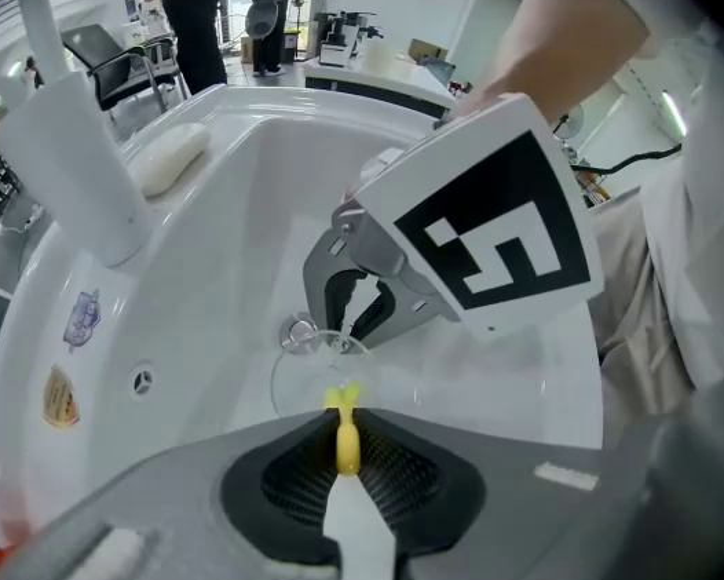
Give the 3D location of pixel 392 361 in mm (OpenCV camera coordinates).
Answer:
(41, 91, 255)

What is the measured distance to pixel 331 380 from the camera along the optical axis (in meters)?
0.23

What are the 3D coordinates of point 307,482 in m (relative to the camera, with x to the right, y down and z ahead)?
(-0.020, 0.077, 0.061)

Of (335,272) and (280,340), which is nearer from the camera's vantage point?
(335,272)

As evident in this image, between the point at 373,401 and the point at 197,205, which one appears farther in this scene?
the point at 373,401

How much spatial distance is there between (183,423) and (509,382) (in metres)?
0.39

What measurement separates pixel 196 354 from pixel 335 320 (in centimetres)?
13.2

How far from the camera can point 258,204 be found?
22.2cm

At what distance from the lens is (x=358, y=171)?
0.794ft

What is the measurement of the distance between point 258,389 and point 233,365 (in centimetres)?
3.9

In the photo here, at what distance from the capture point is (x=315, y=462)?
6.9cm

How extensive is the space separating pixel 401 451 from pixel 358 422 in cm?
3.3

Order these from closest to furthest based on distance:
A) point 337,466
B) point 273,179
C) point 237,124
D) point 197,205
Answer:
point 337,466
point 197,205
point 237,124
point 273,179

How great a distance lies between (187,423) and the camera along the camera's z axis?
12.7 cm

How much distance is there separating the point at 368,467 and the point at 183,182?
23.3cm

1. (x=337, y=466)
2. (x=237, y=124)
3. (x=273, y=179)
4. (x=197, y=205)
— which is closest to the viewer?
(x=337, y=466)

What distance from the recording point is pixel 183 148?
0.12m

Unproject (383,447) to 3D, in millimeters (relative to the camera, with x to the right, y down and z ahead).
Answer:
(10, 65, 73)

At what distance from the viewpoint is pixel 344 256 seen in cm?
14.2

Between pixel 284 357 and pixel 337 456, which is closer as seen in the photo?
pixel 337 456

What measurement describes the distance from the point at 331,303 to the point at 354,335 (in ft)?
0.13

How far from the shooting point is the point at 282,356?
0.23m

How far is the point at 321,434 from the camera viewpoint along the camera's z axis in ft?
0.25
